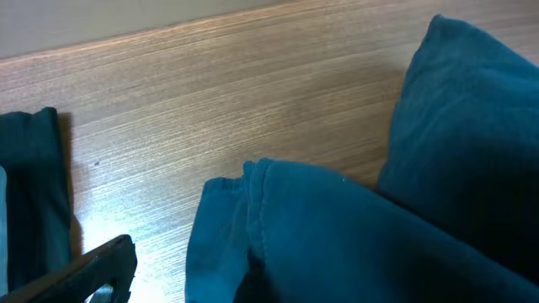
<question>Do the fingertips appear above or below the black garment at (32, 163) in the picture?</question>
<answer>Below</answer>
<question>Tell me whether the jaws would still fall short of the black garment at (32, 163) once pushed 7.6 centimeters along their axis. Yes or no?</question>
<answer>Yes</answer>
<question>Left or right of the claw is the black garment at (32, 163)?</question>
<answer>Left</answer>
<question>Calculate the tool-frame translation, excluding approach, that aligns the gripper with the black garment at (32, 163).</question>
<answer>23.2 centimeters to the left, then 5.4 centimeters down</answer>
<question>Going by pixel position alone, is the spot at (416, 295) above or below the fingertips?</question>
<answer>Below</answer>
